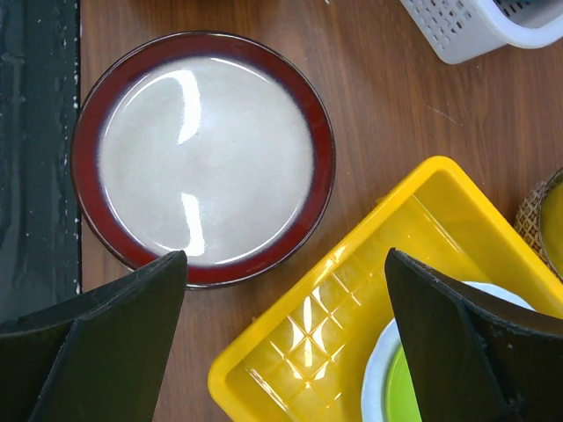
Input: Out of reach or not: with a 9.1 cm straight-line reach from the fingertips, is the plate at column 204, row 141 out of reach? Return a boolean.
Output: True
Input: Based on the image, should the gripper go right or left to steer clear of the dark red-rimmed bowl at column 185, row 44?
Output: Right.
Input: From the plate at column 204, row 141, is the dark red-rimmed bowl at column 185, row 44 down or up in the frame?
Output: Up.
